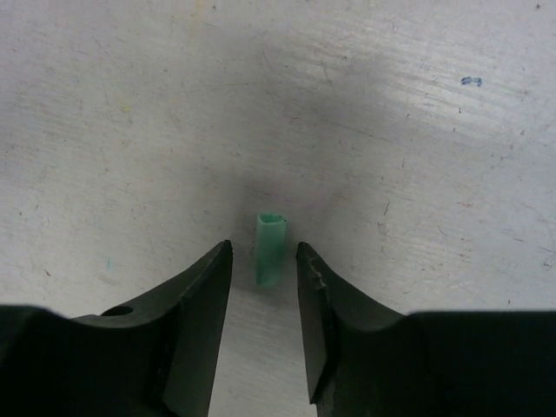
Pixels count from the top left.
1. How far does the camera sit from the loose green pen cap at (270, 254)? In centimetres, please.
14.6
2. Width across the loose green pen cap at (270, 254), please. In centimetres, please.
1.2
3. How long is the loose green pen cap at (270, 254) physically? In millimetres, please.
33
